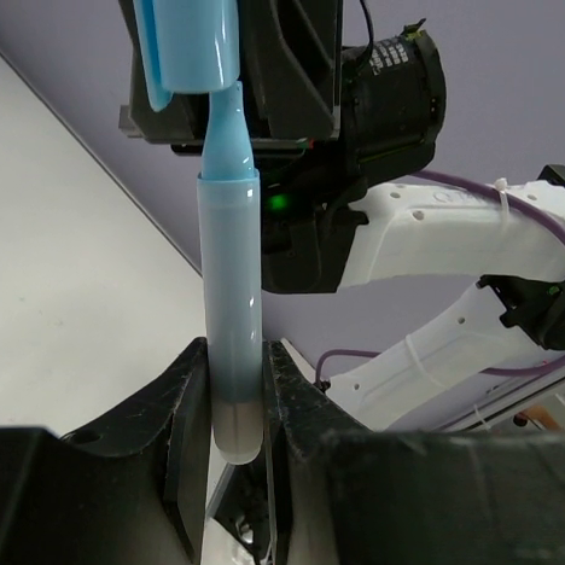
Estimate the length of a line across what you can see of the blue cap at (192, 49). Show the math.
Physical size ≈ 1.9 cm
Opposite edges: (143, 55), (238, 44)
Size in the image = sqrt((238 - 143)^2 + (55 - 44)^2) = 96 px
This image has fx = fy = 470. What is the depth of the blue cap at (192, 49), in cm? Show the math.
Depth = focal length * physical size / size in the image = 470 * 1.9 / 96 = 9.3 cm
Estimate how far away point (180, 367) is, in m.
0.111
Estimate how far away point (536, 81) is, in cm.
60.4
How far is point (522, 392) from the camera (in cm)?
72.7
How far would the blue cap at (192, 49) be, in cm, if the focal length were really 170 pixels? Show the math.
Depth = focal length * physical size / size in the image = 170 * 1.9 / 96 = 3.4 cm
